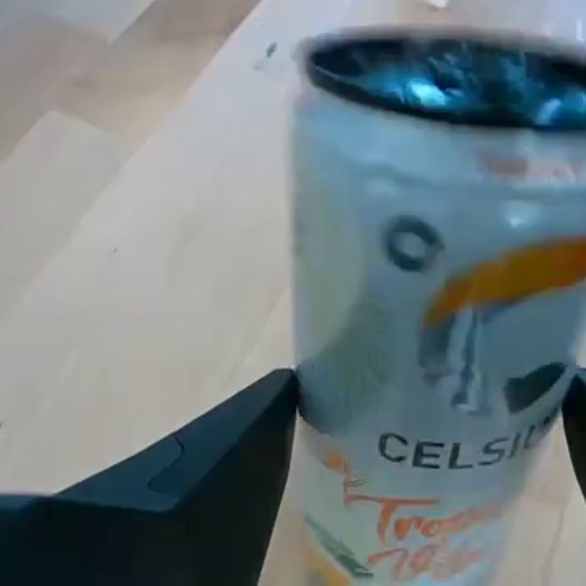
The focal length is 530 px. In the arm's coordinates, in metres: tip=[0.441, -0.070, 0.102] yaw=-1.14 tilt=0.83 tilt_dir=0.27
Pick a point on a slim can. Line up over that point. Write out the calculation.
Slim can: pixel (471, 148)
Spot straight below the gripper: (421, 390)
Gap right in the picture ≈ -0.006 m, ignoring height (the point only appears right of the landing spot because of the viewpoint)
Gap up in the picture ≈ 0.019 m
Picture right, in the arm's axes = (cos(yaw), sin(yaw)) = (cos(-1.14), sin(-1.14)) = (0.418, -0.909)
Picture up, in the arm's axes = (-sin(yaw), cos(yaw)) = (0.909, 0.418)
Move = gap right × picture right + gap up × picture up = -0.006 × (0.418, -0.909) + 0.019 × (0.909, 0.418) = (0.015, 0.013) m
Goal = tip + move = (0.441, -0.070) + (0.015, 0.013) = (0.456, -0.057) m
Length of the move = √(0.015² + 0.013²) = 0.01985 m
Lined up before the move (within 0.02 m)? 0.01985 < 0.02, so yes
